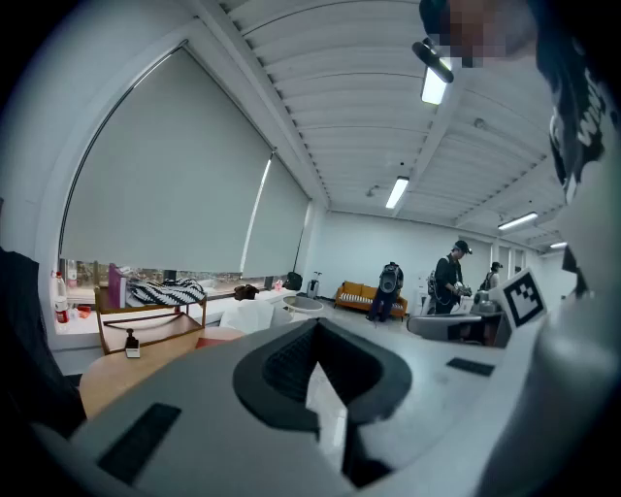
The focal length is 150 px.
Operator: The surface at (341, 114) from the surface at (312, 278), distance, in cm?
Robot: 377.8cm
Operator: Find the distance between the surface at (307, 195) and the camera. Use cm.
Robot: 348.7cm
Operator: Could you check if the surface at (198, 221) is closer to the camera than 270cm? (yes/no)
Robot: yes
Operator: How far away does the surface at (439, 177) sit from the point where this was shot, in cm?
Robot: 201.1cm
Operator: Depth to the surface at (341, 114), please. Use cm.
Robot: 148.9cm
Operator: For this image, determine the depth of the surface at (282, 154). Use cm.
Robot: 211.5cm
